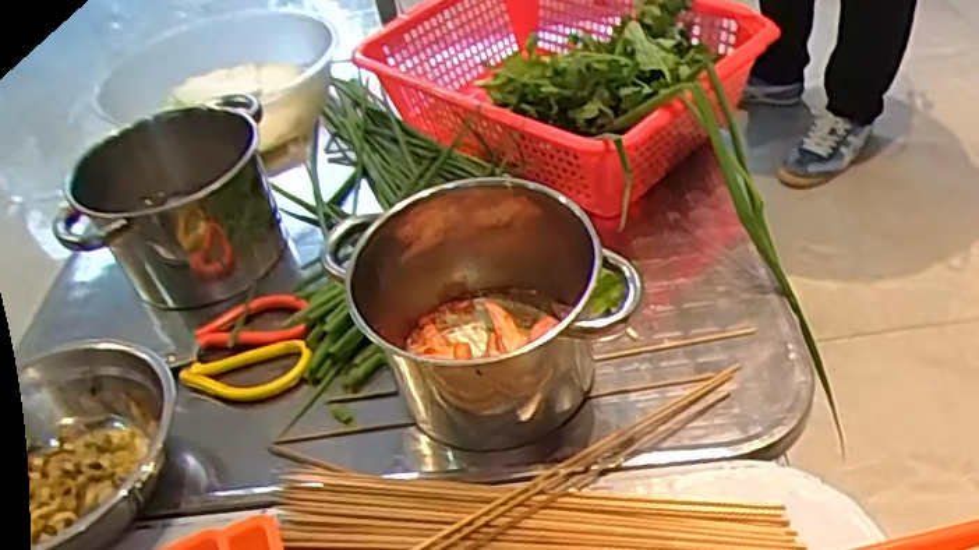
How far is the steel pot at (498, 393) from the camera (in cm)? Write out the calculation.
Opposite edges: (416, 192), (558, 431)
Real span ≈ 21.7 cm
Span in pixels = sqrt((558 - 416)^2 + (431 - 192)^2) = 278 px
Focal length ≈ 790 px
Distance from the camera = focal length * real span / span in pixels = 790 * 21.7 / 278 = 61.7 cm
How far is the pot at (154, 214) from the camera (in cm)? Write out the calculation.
Opposite edges: (51, 224), (281, 224)
Real span ≈ 22.7 cm
Span in pixels = 281 - 51 = 230 px
Distance from the camera = focal length * real span / span in pixels = 790 * 22.7 / 230 = 78.0 cm
